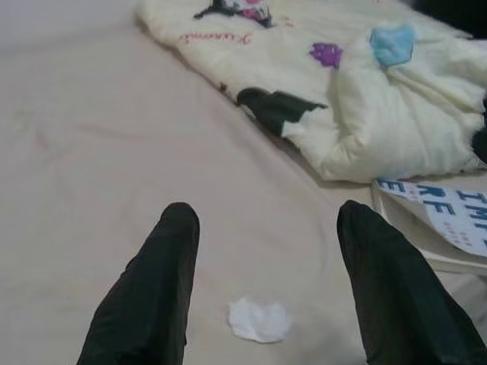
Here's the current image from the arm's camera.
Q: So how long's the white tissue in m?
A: Lengthwise, the white tissue comes in at around 0.074 m.
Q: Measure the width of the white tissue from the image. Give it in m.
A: The real width of the white tissue is roughly 0.047 m.
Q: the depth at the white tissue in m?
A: The white tissue lies at roughly 0.457 m from the camera.
